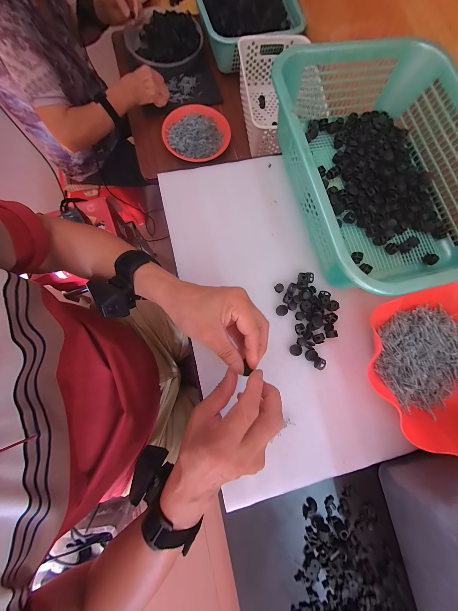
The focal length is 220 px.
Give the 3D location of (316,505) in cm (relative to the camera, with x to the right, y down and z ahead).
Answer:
(12.0, 27.3, 29.5)

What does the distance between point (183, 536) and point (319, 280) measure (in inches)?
14.27

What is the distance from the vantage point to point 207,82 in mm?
672

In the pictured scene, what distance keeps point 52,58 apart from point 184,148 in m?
0.349

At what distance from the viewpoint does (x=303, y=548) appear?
0.292 metres

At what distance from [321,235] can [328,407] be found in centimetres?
24.7

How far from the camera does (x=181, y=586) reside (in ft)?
3.790

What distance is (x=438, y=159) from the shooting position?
369 millimetres

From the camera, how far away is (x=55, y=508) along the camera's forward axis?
217 millimetres

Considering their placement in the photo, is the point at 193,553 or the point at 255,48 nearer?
the point at 255,48

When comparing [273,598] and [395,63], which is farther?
[395,63]

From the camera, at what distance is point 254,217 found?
365mm

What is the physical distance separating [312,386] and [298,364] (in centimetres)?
3.7

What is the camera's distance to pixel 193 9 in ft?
2.677

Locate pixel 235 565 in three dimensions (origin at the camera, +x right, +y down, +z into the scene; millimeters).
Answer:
(8, 335, 277)

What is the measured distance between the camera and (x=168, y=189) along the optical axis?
0.373 meters

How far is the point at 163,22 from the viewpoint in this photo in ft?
2.209

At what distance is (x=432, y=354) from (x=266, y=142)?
62.2cm

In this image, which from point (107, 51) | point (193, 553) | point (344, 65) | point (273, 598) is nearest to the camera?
point (273, 598)

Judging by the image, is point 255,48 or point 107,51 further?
point 107,51

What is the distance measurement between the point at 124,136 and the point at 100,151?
4.09 inches

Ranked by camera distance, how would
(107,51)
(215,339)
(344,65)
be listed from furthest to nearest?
(107,51)
(344,65)
(215,339)

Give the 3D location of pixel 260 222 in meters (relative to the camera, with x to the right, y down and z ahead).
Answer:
(0.053, -0.141, 0.366)
